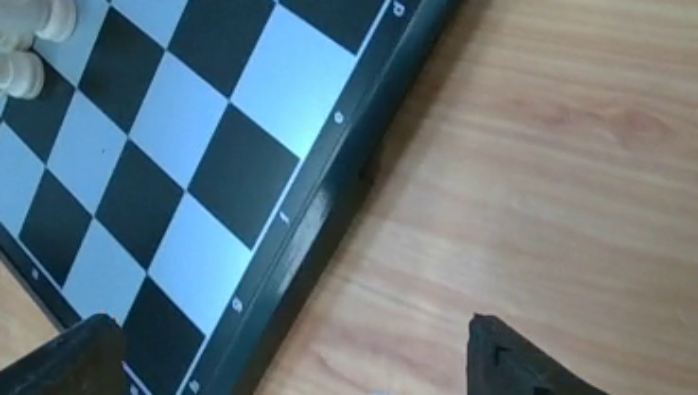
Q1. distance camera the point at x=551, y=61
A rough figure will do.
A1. 0.20 metres.

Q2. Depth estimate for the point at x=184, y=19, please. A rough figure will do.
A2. 0.25 metres.

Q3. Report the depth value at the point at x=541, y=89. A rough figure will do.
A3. 0.20 metres.

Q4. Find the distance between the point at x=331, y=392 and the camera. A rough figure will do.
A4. 0.24 metres.

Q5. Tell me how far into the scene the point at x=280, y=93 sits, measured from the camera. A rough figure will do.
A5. 0.23 metres.

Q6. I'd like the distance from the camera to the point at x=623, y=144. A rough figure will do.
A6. 0.19 metres.

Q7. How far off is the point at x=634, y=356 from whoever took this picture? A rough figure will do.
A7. 0.19 metres.

